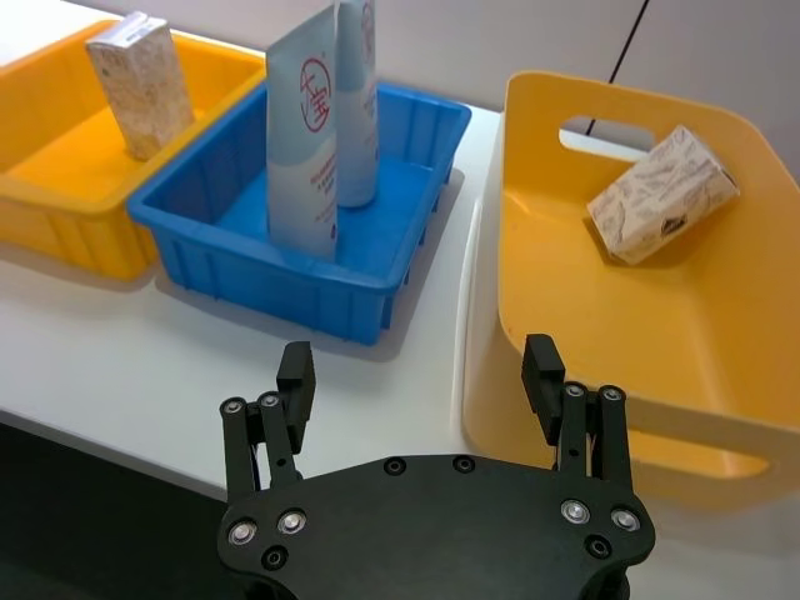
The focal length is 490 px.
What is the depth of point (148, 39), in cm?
37.6
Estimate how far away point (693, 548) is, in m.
0.270
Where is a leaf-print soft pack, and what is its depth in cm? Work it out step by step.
Pixel: (663, 193)
Edges: (632, 168), (683, 231)
Span in the image = √((683 − 632)² + (231 − 168)²) = 81 px
Real span ≈ 6.8 cm
Distance from the camera = focal length × real span ÷ span in the image = 490 × 6.8 ÷ 81 = 41.1 cm
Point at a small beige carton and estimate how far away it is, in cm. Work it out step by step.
Pixel: (139, 86)
Edges: (108, 100), (181, 68)
Span in the image = √((181 − 108)² + (100 − 68)²) = 80 px
Real span ≈ 6.7 cm
Distance from the camera = focal length × real span ÷ span in the image = 490 × 6.7 ÷ 80 = 41.0 cm
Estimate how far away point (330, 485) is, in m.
0.115
